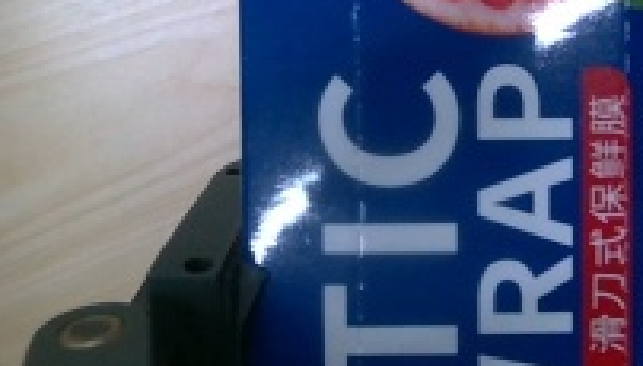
Seen from the camera, the box near (466, 144) lies at a depth of 7.7 cm.
The spot at (520, 163) is at a depth of 7.6 cm.
From where the picture was taken, the spot at (568, 90) is about 7.6 cm away.
The Euclidean distance from the spot at (243, 348) to the box near (466, 144) measures 3.3 cm.
A string stretched from the spot at (354, 23) to the spot at (272, 364) would measure 4.0 cm.
The picture puts the spot at (272, 364) at a depth of 8.0 cm.
Looking through the camera, the spot at (243, 348) is about 7.8 cm away.
In camera coordinates, the spot at (33, 278) has a depth of 23.6 cm.
